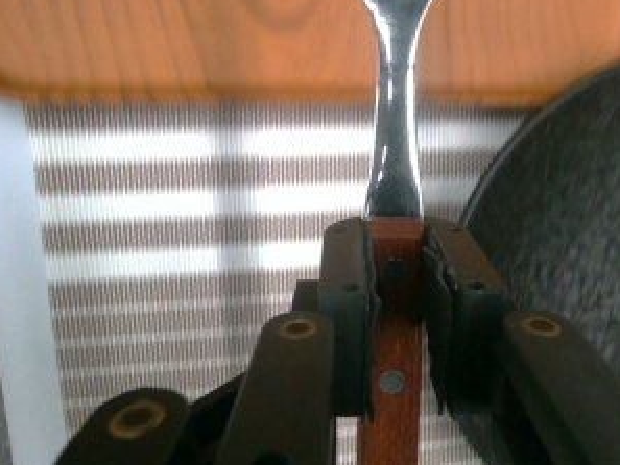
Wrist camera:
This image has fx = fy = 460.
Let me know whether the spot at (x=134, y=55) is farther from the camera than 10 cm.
Yes.

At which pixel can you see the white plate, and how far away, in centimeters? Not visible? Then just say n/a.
n/a

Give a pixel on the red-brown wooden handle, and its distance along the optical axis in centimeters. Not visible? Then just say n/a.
(x=393, y=322), 9 cm

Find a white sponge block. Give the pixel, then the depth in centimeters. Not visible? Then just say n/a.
n/a

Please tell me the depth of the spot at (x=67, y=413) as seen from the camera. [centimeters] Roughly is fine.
19 cm.

